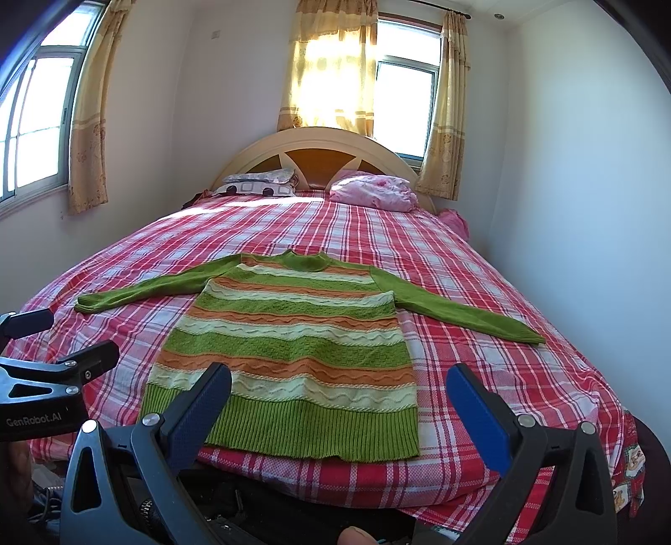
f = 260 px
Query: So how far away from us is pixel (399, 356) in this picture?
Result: 39 cm.
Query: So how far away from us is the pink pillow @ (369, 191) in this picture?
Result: 159 cm.
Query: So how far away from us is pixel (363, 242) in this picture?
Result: 93 cm.
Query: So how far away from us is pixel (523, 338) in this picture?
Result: 44 cm.
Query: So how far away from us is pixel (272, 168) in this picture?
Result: 191 cm.
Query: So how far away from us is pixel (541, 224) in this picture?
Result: 140 cm.
